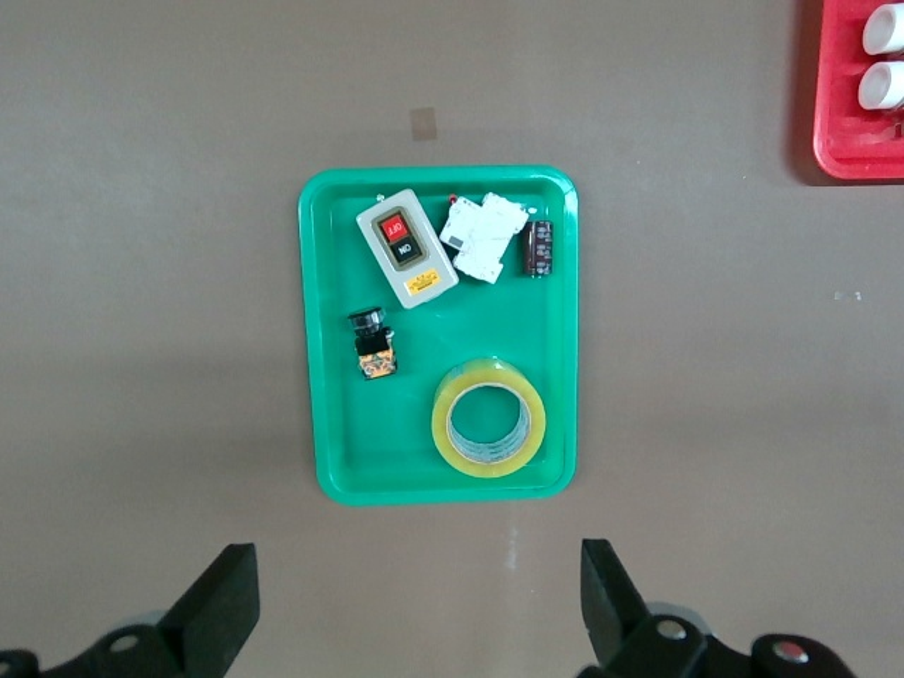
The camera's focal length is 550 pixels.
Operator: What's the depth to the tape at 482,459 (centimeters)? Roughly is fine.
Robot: about 54 centimeters
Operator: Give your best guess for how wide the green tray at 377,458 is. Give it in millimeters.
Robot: about 262 millimeters
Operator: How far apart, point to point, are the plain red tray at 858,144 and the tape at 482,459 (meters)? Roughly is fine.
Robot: about 0.49 meters
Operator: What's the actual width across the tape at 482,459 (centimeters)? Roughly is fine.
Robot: about 11 centimeters
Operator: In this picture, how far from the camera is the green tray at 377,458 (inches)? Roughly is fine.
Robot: about 23 inches
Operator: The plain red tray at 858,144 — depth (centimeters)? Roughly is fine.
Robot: about 54 centimeters
